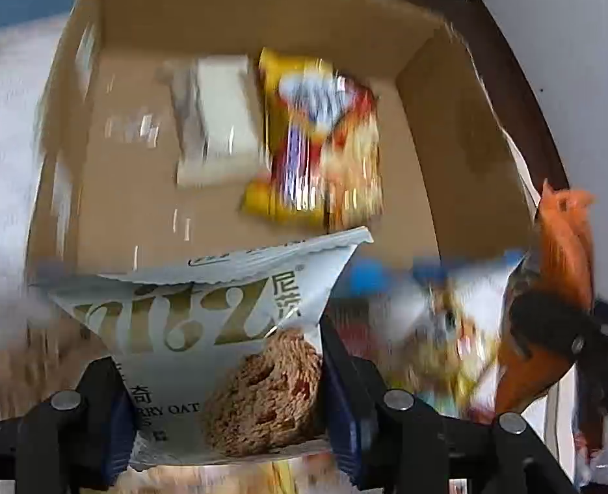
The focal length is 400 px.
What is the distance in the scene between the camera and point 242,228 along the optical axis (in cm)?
31.5

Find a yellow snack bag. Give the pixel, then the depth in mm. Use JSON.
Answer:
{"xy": [324, 142], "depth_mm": 331}

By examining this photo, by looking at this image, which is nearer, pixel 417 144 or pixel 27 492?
pixel 27 492

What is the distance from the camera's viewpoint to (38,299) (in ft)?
0.794

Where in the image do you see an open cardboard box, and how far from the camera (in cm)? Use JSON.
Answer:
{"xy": [454, 116], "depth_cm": 35.7}

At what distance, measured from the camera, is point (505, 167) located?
12.26 inches

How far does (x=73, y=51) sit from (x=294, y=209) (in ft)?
0.670

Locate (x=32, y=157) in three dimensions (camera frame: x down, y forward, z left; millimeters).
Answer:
(-71, 260, 217)

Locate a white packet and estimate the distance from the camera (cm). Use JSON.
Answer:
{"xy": [218, 116], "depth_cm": 30.6}

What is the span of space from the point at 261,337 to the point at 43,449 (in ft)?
0.174

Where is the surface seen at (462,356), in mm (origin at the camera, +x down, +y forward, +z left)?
(103, 345, -152)

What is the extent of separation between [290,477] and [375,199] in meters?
0.252

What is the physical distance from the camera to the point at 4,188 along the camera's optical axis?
24.3cm

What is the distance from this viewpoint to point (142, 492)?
10.07 inches

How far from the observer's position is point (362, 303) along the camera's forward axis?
0.347m

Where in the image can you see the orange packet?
[564,246]

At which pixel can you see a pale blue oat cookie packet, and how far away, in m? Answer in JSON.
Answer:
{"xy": [226, 331], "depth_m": 0.087}

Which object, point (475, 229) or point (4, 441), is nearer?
point (4, 441)

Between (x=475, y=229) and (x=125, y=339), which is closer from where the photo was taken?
(x=125, y=339)

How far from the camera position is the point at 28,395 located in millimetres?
227

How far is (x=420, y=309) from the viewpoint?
1.223 ft

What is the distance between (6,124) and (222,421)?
1.047 ft
